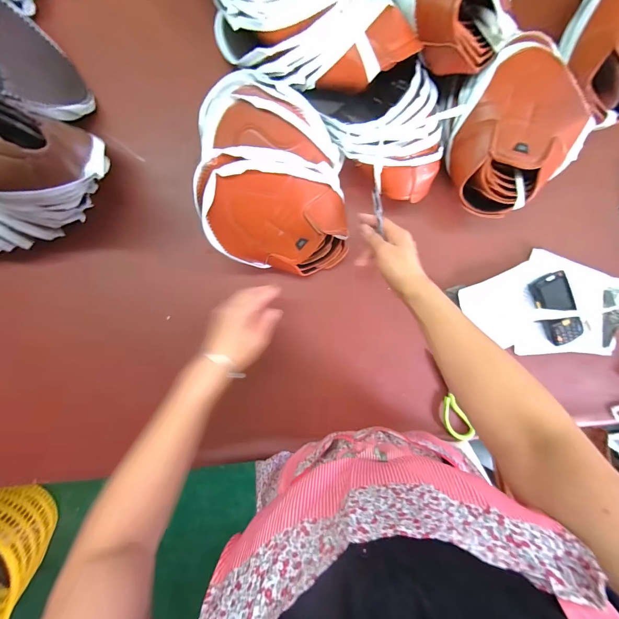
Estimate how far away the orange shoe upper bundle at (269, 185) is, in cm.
45.8
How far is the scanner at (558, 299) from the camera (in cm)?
59.4
